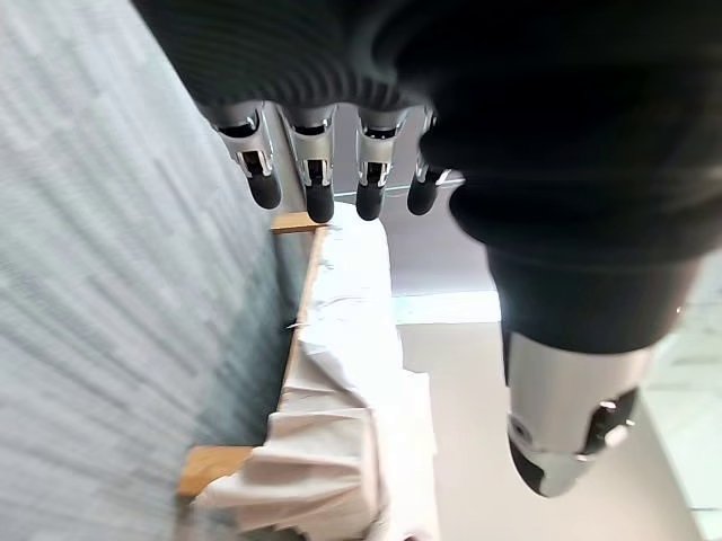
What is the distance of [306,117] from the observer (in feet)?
0.415

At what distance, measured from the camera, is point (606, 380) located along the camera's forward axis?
0.086 meters

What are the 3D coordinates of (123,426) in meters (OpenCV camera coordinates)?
(-0.587, 0.327, 0.849)

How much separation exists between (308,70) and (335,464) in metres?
1.090

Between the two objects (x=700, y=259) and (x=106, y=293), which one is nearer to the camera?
(x=700, y=259)

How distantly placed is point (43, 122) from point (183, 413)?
2.635 ft

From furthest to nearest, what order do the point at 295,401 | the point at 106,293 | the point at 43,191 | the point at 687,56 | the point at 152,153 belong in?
the point at 295,401, the point at 152,153, the point at 106,293, the point at 43,191, the point at 687,56

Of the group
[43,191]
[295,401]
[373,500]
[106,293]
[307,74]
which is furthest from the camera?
[295,401]

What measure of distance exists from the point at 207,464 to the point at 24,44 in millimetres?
1071

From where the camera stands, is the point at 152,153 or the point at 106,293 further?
the point at 152,153

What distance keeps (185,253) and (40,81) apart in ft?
1.670

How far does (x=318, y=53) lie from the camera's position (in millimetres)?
64

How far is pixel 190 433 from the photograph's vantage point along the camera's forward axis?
1101 mm

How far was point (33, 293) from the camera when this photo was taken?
630 mm

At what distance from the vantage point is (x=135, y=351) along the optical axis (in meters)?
0.882

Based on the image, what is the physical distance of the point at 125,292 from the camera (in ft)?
2.761

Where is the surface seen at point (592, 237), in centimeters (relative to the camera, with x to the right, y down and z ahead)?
(3.8, -0.9, 6.0)

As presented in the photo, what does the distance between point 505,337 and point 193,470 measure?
1244 millimetres

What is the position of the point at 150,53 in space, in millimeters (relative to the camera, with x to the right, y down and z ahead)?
(-544, -594, 881)

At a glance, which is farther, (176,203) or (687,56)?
(176,203)

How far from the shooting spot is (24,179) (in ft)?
1.967

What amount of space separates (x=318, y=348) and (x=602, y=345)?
3.962 ft

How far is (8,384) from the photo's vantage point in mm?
593
